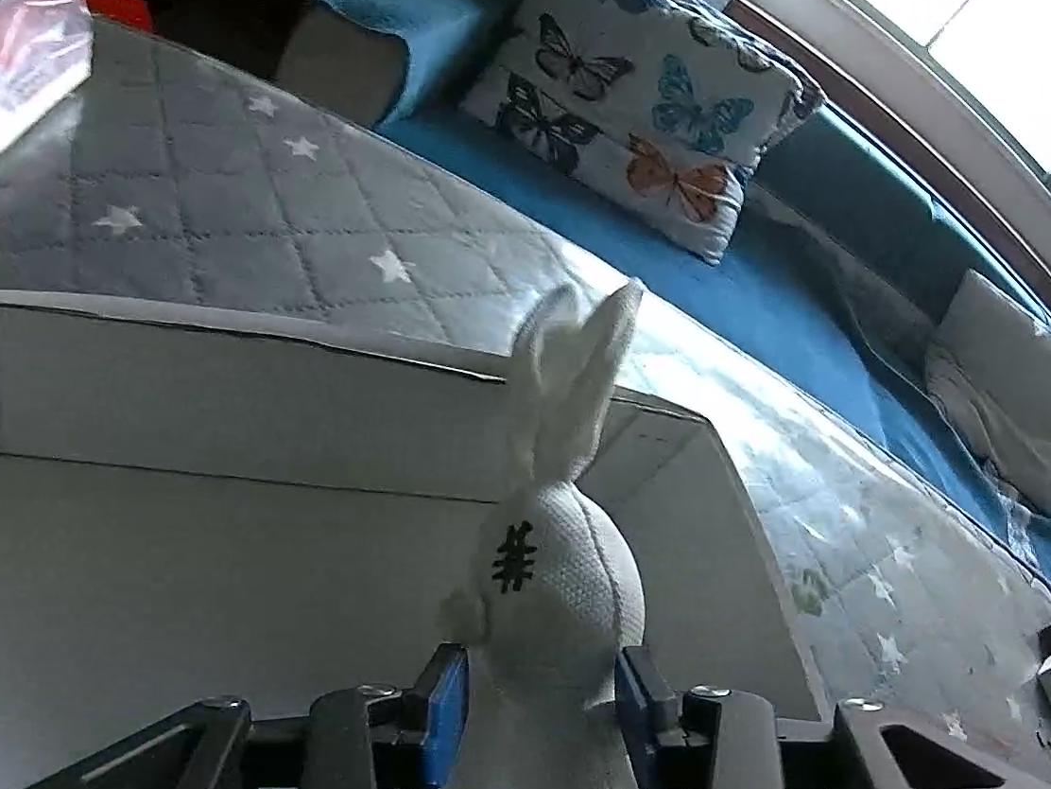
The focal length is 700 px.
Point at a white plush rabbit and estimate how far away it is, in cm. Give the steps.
Pixel: (544, 619)
Endpoints: (471, 565), (635, 566)
Size in pixels = √((635 − 471)² + (566 − 565)²) = 164 px
Actual size ≈ 3.6 cm
Depth = focal length × actual size / size in pixels = 700 × 3.6 / 164 = 15.4 cm
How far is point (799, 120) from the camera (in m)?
1.313
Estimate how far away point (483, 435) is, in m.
0.236
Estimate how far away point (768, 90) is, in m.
1.217
